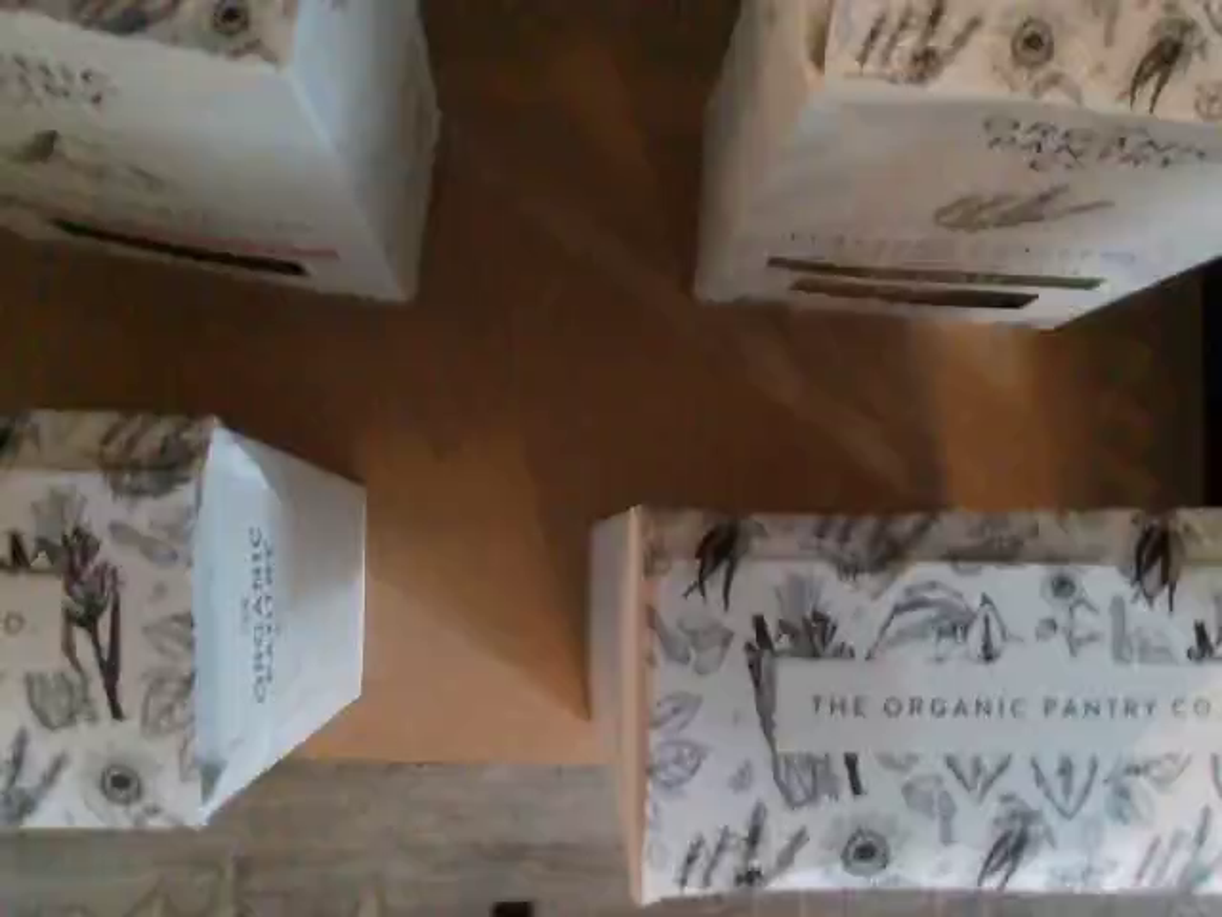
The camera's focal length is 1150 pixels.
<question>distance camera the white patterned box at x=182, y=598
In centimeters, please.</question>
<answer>The depth of the white patterned box at x=182, y=598 is 17.6 cm.</answer>
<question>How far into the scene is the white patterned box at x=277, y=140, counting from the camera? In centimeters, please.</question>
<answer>The camera sees the white patterned box at x=277, y=140 at a depth of 22.8 cm.</answer>
